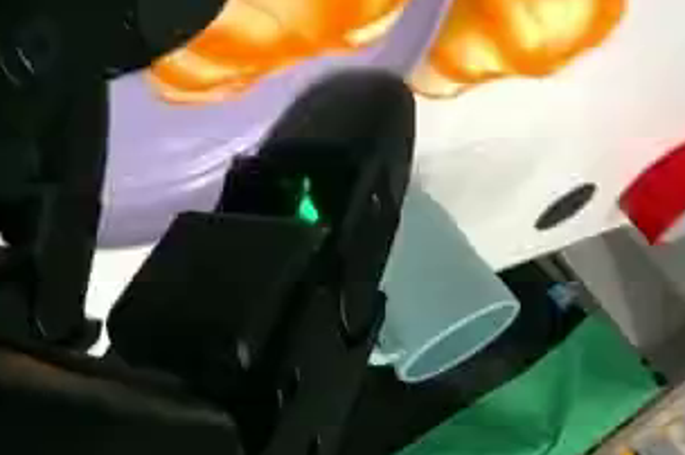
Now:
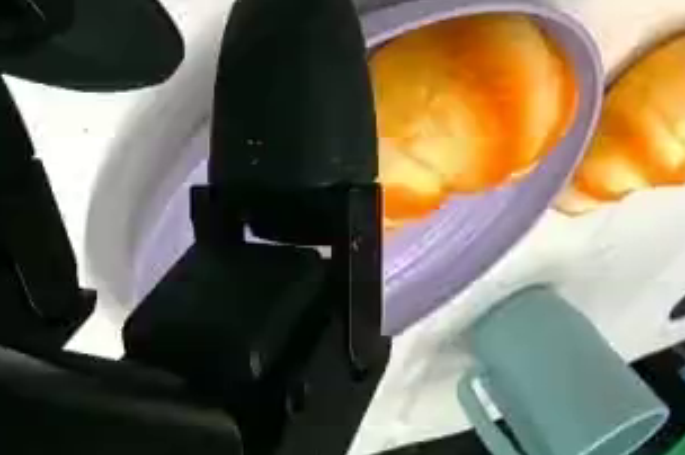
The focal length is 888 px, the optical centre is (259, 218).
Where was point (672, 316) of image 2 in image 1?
[538, 226]
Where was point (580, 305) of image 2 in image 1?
[444, 203]
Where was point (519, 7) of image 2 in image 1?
out of view
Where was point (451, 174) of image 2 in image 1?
[291, 22]
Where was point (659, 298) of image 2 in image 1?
[525, 206]
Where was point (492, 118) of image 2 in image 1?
out of view
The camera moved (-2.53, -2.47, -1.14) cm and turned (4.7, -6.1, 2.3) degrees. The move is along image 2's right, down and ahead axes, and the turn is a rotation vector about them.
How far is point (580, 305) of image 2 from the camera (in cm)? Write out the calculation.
Match in image 1: (444, 203)
Lens distortion: small
Corrected for the turn = (444, 203) rotated by (-4.7, 6.1, -2.3) degrees = (546, 267)
Shift in y = 267 − 305 = -38 px
Pixels from centre = 267 − 218 = 49 px
Depth = (focal length × move down − pixels from centre × move ahead) / shift = (888 × (-2.47) − 49 × (-1.14)) / (-38) = (-2193.36 − (-55.86)) / (-38) = -2137.5 / (-38) = 56.2 cm
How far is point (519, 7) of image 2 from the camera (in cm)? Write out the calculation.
Match in image 1: out of view, so can't triangulate
Depth ≈ 26.3 cm
